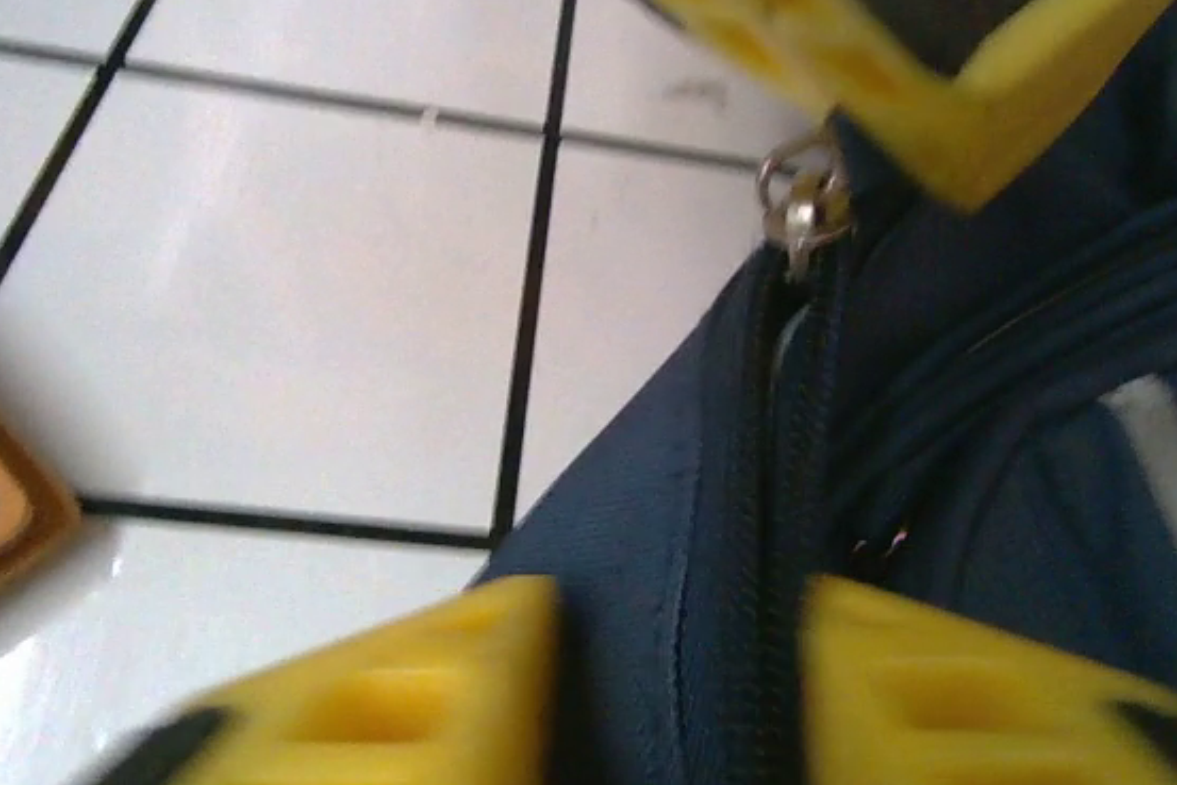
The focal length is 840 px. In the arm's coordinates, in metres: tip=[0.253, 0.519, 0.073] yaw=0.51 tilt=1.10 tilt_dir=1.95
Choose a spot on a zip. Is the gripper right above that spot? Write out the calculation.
Zip: pixel (784, 494)
Where the gripper would land: (662, 621)
Offset right in the image ≈ 0.011 m
Offset up in the image ≈ 0.012 m
Image right, in the arm's axes = (cos(yaw), sin(yaw)) = (cos(0.51), sin(0.51)) = (0.873, 0.488)
Image up, in the arm's axes = (-sin(yaw), cos(yaw)) = (-0.488, 0.873)
Move = offset right * image right + offset up * image up = 0.011 * (0.873, 0.488) + 0.012 * (-0.488, 0.873) = (0.004, 0.016) m
Target = tip + move = (0.253, 0.519) + (0.004, 0.016) = (0.257, 0.535) m
Length of the move = sqrt(0.004^2 + 0.016^2) = 0.016 m
Lined up (within 0.02 m)? 0.016 < 0.02, so yes
